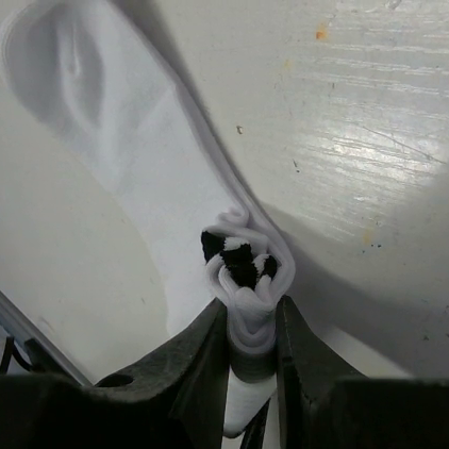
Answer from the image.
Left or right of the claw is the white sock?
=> left
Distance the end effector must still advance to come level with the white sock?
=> roughly 9 centimeters
